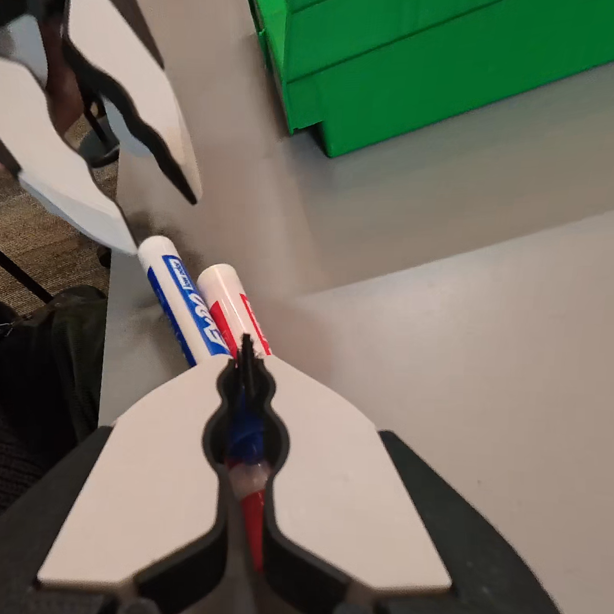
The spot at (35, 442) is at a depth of 224 mm.
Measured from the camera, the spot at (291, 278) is 218 mm away.
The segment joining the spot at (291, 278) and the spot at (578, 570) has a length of 158 mm.
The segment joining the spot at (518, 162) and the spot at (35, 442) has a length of 300 mm.
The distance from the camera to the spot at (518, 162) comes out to 235 mm.
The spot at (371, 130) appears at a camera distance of 253 mm.
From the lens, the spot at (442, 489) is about 81 mm away.
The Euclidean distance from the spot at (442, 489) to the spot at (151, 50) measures 217 mm.
